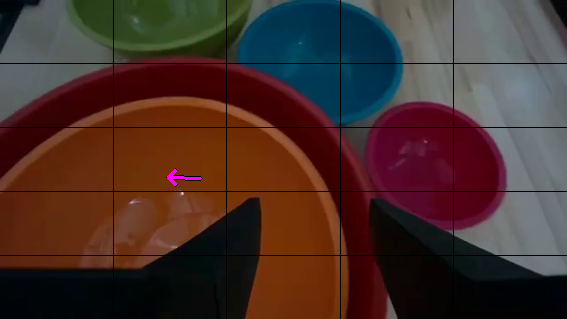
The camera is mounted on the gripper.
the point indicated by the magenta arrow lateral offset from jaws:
4.2 in left
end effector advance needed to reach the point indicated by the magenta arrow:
4.7 in
